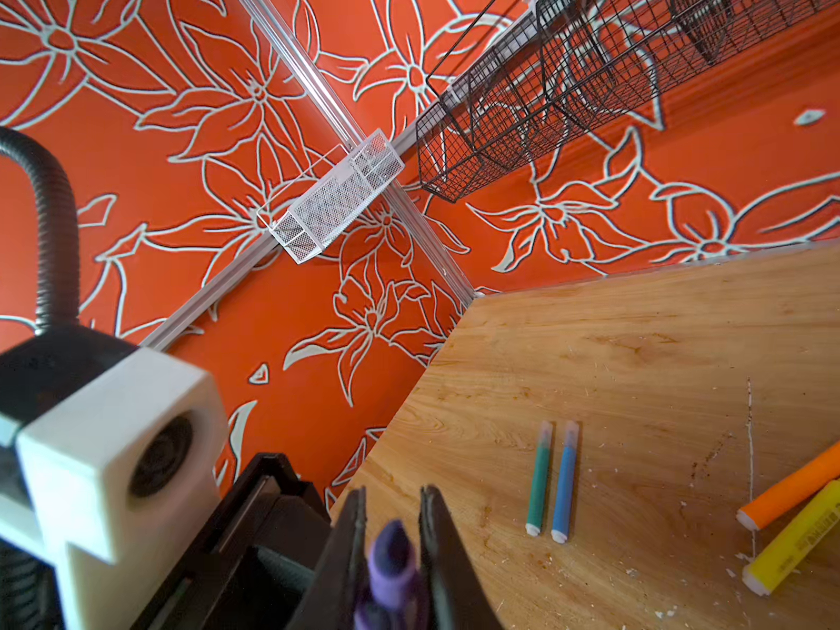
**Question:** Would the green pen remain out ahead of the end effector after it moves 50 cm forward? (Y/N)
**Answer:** N.

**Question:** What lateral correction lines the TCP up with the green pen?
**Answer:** 17.6 cm to the right.

